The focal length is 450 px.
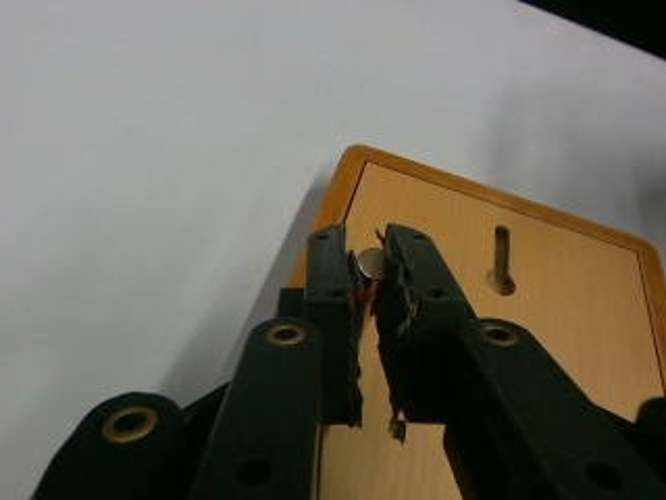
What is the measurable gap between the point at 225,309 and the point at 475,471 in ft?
0.309

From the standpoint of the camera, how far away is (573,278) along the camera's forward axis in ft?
0.511

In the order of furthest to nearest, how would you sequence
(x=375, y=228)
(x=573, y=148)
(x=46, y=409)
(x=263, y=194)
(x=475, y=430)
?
(x=573, y=148) > (x=263, y=194) > (x=375, y=228) > (x=46, y=409) > (x=475, y=430)

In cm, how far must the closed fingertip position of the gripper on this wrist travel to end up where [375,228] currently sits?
3.5

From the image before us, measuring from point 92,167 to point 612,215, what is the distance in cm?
23.2

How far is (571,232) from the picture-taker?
0.169 metres

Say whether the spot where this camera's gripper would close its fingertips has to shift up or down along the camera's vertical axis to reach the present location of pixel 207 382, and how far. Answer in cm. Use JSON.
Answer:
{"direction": "down", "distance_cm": 3.0}

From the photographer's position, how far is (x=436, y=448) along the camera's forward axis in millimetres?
99

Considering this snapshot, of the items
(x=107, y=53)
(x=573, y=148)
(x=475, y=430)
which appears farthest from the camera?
(x=573, y=148)

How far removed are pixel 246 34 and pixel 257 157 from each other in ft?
0.299

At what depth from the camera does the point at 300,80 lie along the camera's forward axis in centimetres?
22.3

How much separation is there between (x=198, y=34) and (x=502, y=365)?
0.224 metres

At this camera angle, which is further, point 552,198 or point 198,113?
point 552,198

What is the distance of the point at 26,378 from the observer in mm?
117

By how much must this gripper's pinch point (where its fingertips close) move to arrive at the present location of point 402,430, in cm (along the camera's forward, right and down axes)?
(-1.7, 0.8, 3.1)

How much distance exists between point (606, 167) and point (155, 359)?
0.242 metres

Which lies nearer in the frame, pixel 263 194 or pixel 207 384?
pixel 207 384

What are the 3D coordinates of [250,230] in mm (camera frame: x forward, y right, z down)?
(163, -30, -7)

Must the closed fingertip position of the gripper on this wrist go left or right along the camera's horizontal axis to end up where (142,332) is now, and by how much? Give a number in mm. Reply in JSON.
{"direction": "left", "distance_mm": 63}

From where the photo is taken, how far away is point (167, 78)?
0.200m

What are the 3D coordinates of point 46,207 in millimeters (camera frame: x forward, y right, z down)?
(148, -95, -14)

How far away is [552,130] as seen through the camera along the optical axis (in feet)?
0.832

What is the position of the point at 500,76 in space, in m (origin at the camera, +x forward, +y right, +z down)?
(0.275, 0.101, -0.105)

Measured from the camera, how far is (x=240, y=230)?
16.1 cm

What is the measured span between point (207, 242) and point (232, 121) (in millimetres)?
65

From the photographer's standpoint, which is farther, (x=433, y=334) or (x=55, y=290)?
(x=55, y=290)

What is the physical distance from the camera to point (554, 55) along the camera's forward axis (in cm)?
31.2
